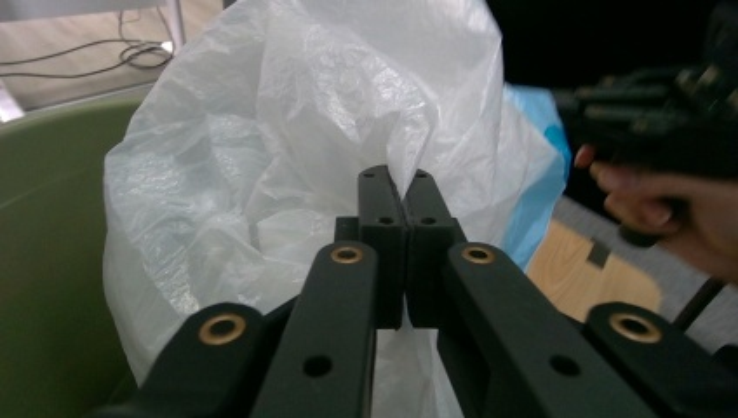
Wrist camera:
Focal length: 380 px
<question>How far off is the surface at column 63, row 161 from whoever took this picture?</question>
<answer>Maybe 0.182 meters.</answer>
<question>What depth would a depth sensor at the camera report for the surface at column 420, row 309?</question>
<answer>Maybe 0.088 meters.</answer>
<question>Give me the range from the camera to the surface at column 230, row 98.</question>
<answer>0.168 meters from the camera.</answer>
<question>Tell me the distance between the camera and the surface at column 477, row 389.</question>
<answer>Maybe 0.067 meters.</answer>
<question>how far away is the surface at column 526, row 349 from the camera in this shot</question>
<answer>Its depth is about 0.055 meters.</answer>
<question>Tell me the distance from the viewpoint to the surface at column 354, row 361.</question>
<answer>0.052 meters from the camera.</answer>
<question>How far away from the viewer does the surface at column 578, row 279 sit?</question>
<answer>It's 0.422 meters away.</answer>
